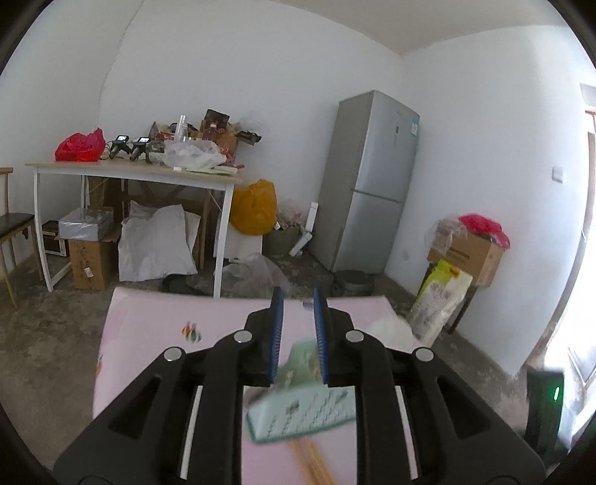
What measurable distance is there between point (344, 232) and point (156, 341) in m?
1.695

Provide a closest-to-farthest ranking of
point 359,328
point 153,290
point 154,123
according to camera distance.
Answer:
point 359,328 < point 153,290 < point 154,123

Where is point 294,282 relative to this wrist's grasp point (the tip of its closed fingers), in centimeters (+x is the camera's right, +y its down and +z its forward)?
(-4.1, 30.4, 158.2)

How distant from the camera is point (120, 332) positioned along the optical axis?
0.295 metres

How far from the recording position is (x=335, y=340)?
7.6cm

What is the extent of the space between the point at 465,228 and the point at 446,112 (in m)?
1.185

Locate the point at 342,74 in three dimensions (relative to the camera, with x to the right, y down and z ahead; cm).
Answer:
(46.1, -174.7, 197.1)

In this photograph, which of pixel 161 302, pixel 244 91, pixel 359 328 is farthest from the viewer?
pixel 244 91

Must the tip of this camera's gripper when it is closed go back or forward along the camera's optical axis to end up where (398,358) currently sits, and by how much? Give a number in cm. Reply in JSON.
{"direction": "back", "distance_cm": 6.3}

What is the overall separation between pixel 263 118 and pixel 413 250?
6.065ft

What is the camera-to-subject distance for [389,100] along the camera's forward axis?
159.1cm

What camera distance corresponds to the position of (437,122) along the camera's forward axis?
1657mm

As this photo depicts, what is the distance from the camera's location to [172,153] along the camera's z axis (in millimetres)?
819

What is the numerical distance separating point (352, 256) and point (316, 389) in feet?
6.115

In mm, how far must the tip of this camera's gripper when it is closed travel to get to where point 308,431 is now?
239

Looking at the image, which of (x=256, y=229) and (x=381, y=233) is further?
(x=381, y=233)

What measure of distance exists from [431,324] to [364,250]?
3.328ft

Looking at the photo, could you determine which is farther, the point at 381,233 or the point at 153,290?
the point at 381,233

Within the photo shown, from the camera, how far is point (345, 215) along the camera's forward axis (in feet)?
6.128

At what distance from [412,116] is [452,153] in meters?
0.506

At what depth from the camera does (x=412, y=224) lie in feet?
6.394

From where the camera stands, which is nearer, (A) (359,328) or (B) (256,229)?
(A) (359,328)

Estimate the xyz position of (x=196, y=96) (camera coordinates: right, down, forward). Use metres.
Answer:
(-0.945, -1.287, 1.657)

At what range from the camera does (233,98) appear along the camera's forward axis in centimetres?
177.3

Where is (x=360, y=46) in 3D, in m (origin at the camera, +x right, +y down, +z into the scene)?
(0.702, -2.212, 1.899)

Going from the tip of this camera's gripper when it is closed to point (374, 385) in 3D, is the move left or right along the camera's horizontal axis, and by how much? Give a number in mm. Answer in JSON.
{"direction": "right", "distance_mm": 21}

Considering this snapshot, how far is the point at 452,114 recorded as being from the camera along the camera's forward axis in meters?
1.485
